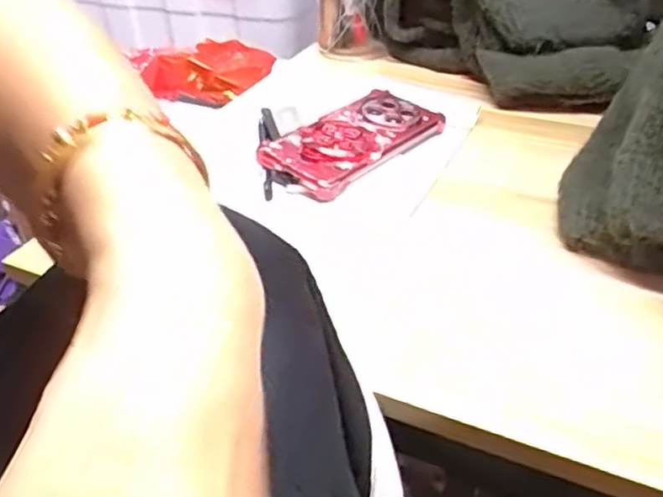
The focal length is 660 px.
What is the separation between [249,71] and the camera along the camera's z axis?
92.7cm

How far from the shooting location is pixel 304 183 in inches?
19.11

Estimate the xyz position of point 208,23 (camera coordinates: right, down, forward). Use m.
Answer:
(-0.226, -0.411, 1.165)

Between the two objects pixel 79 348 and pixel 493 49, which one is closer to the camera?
pixel 79 348

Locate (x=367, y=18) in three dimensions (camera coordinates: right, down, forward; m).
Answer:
(0.041, -0.269, 0.749)

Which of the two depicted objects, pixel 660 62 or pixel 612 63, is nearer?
pixel 660 62

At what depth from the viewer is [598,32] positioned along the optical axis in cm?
59.6

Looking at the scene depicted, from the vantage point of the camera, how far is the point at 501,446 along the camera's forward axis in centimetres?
32.7

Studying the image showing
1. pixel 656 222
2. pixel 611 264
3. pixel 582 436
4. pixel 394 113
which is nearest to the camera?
pixel 582 436

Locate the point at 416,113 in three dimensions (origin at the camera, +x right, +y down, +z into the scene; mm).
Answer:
(74, -118, 566)

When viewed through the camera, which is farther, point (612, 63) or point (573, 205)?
point (612, 63)

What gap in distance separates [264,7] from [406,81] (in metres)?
0.58

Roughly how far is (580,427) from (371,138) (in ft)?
0.92

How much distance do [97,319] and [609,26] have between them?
57.3 cm

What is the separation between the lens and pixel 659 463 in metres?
0.31

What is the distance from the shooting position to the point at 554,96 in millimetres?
598

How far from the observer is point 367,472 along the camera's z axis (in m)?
0.34

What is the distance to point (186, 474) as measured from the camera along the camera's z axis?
0.513 ft

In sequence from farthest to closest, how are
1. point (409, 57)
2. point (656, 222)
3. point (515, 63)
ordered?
point (409, 57), point (515, 63), point (656, 222)

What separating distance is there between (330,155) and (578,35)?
0.912 ft

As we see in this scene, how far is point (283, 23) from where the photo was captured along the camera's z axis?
1139 mm

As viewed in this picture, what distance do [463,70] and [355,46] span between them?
0.14 meters

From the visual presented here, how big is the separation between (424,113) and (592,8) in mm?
197
